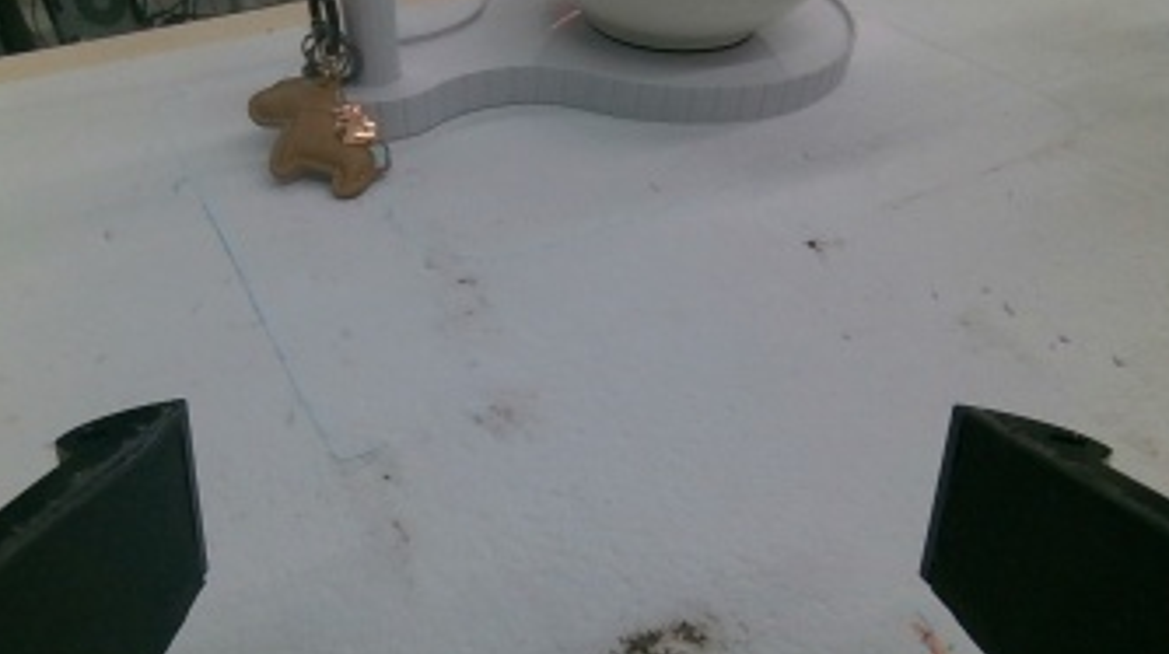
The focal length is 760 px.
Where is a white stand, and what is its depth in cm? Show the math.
Pixel: (530, 54)
Edge pixels: (365, 55), (848, 55)
Size in pixels = 848 − 365 = 483 px
Real size ≈ 20.1 cm
Distance = focal length × real size ÷ size in pixels = 760 × 20.1 ÷ 483 = 31.6 cm
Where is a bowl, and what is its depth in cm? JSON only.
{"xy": [670, 12], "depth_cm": 28.7}
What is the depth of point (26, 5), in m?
1.42
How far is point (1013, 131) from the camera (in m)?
0.30
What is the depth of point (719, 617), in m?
0.16
